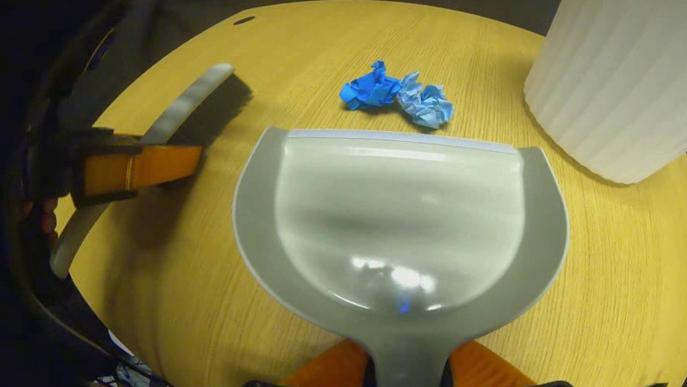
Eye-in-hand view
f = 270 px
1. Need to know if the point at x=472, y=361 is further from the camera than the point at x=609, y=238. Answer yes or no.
No.
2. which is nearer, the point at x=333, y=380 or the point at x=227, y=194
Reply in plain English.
I'd say the point at x=333, y=380.
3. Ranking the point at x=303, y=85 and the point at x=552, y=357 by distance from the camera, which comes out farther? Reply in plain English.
I think the point at x=303, y=85.
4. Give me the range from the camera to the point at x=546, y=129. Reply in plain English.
Depth: 8 inches.
